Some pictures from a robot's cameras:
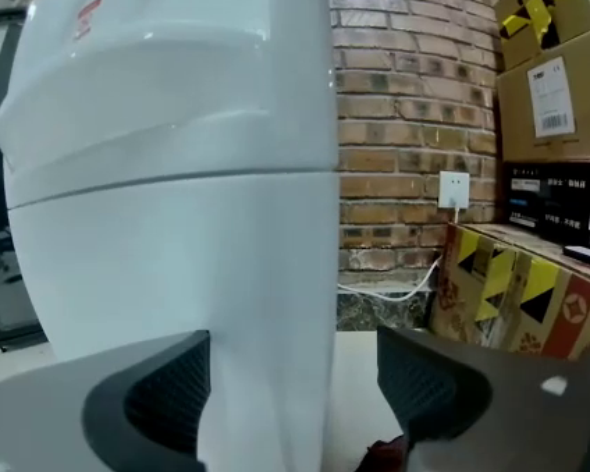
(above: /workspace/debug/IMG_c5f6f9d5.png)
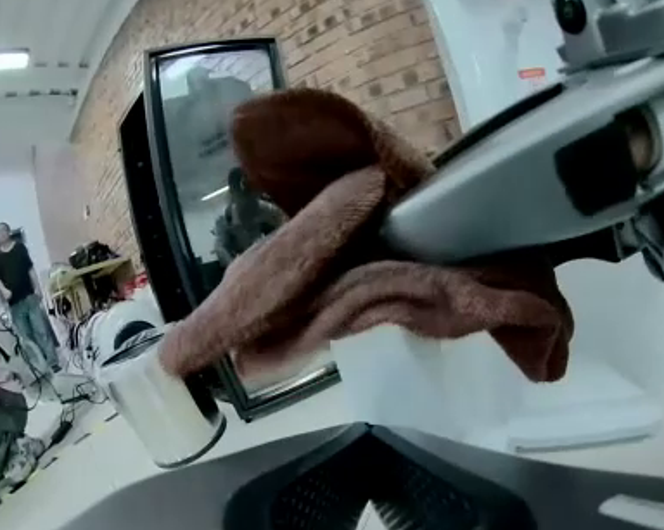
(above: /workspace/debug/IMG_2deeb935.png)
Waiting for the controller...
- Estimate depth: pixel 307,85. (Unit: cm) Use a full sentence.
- The distance between the camera and pixel 307,85 comes out to 80.2 centimetres.
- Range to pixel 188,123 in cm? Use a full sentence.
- The distance between the lens and pixel 188,123 is 61.7 centimetres.
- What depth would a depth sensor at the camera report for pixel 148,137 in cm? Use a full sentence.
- The range from the camera to pixel 148,137 is 58.1 centimetres.
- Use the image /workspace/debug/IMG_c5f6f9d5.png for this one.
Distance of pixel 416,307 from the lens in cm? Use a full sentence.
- From the lens, pixel 416,307 is about 50.2 centimetres away.
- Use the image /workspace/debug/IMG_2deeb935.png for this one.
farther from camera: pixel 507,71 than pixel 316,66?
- no
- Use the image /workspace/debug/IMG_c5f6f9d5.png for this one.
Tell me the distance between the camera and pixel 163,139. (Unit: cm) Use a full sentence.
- The estimated depth of pixel 163,139 from the camera is 7.3 centimetres.
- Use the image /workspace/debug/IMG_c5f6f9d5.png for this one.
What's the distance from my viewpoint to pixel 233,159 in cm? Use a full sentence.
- Relative to the camera, pixel 233,159 sits at a depth of 9.0 centimetres.
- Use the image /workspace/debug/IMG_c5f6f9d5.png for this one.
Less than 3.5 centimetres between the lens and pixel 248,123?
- no
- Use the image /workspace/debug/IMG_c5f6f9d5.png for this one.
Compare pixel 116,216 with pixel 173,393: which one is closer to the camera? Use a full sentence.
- From the camera's viewpoint, the closer of pixel 116,216 and pixel 173,393 is pixel 173,393.
